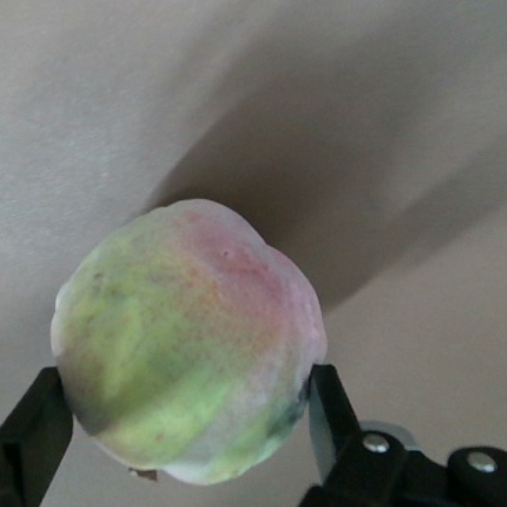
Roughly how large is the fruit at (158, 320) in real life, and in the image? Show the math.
Physical size ≈ 7.3 cm
Endpoints: (86, 257), (287, 434)
Size in the image = √((287 - 86)² + (434 - 257)²) = 268 px
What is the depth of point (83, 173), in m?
0.19
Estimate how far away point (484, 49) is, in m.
0.15
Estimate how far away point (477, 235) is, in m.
0.18
